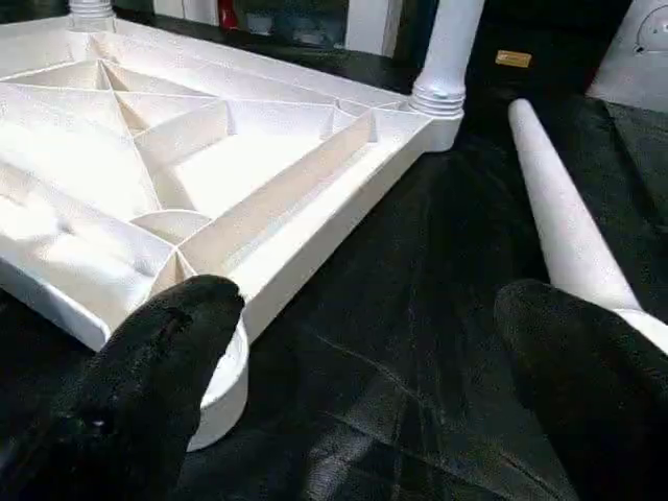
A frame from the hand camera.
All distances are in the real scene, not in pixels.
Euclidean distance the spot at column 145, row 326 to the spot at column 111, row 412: 18 mm.
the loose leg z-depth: 288 mm.
